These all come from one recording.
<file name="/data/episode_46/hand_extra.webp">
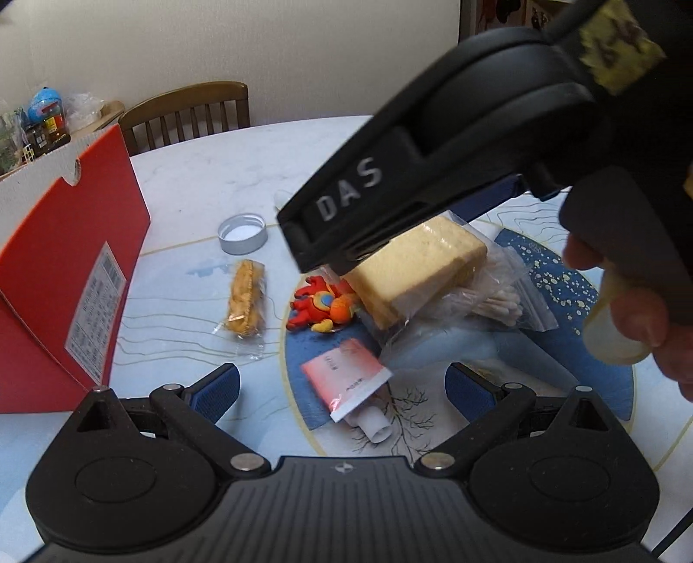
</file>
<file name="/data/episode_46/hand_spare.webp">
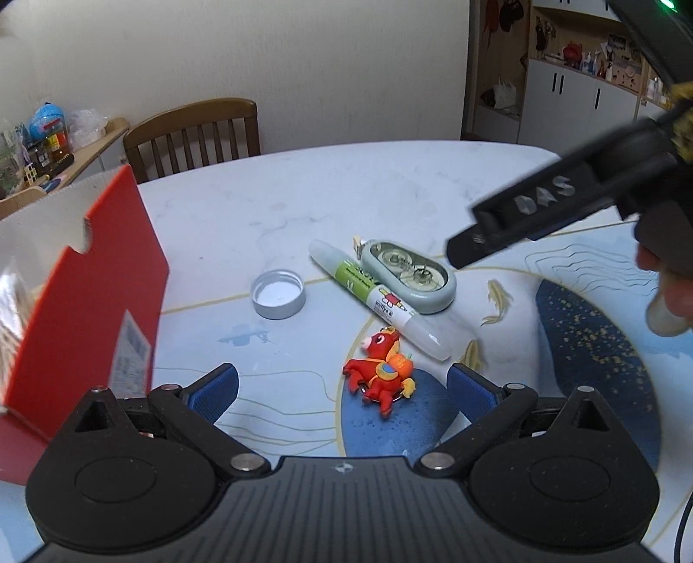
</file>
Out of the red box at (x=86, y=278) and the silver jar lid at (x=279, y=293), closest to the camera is the red box.
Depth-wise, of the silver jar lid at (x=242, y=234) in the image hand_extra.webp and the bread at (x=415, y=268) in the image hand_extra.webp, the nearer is the bread.
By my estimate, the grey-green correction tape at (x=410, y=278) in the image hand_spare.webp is 0.234 m from the camera.
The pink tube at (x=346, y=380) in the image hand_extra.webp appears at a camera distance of 0.139 m.
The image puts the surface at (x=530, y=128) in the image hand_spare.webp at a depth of 1.982 m.
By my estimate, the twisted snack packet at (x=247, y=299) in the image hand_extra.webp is 0.185 m from the camera.
